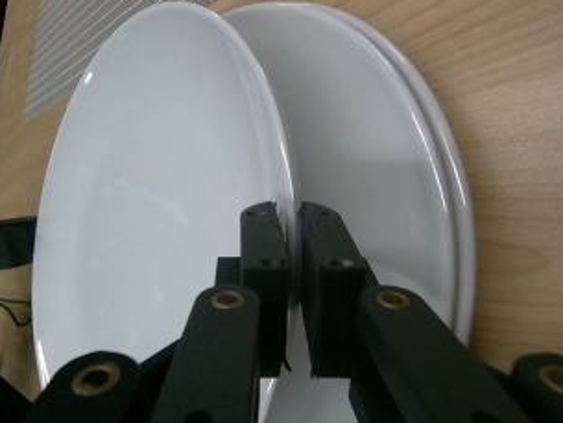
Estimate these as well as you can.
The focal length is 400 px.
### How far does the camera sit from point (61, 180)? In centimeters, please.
21.1

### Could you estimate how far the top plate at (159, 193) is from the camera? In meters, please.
0.188

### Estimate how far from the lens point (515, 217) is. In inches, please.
4.3

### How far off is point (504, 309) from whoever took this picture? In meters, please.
0.108

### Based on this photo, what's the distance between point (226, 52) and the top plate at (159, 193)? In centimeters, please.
8.0

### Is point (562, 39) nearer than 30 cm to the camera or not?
yes

